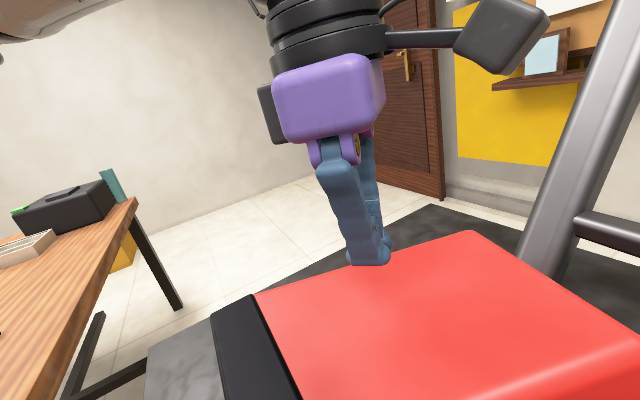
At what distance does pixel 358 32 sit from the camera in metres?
0.123

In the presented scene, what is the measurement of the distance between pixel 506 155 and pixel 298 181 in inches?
94.02

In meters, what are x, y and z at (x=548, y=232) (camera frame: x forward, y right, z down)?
(0.292, 0.245, 0.035)

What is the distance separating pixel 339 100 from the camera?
0.399ft

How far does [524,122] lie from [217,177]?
2898 mm

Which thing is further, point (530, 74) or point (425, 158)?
point (425, 158)

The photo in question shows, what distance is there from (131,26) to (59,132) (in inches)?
46.33

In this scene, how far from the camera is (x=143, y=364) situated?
3.541 feet

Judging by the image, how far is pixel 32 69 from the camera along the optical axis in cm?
230.9

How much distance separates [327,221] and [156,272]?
129.5 cm

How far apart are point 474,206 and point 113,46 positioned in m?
3.422

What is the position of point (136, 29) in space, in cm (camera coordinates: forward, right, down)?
(255.7, -172.3, -160.1)

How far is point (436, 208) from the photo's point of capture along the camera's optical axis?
548 millimetres

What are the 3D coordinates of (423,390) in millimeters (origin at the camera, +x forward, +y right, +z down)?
(157, 60, 110)

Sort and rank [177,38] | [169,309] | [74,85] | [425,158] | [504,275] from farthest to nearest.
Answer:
[177,38]
[74,85]
[425,158]
[169,309]
[504,275]

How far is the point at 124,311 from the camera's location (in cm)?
181.6

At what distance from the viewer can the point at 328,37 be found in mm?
121

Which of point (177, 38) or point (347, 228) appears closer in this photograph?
point (347, 228)

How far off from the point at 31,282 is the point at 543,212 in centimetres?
117.3

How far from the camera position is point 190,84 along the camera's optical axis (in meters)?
2.860

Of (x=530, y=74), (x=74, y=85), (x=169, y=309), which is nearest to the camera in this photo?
(x=530, y=74)

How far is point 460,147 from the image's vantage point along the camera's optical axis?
2014 mm

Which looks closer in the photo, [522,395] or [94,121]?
[522,395]
